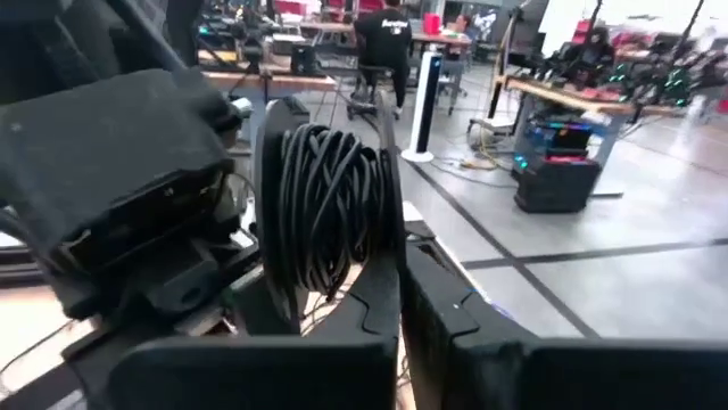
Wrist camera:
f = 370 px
From the camera, point (476, 139) is more distant than point (204, 174) by 3815 mm.
In camera coordinates, point (407, 105) has a depth of 4535 mm.
The 3D distance between point (432, 354) and point (236, 386) comes to 45 mm.
The segment joining point (204, 174) and point (506, 100) has a length of 4440 mm.
The depth of point (506, 100) is 4074 mm.
Between point (432, 354) and point (236, 386), the more distant from the lens is point (432, 354).
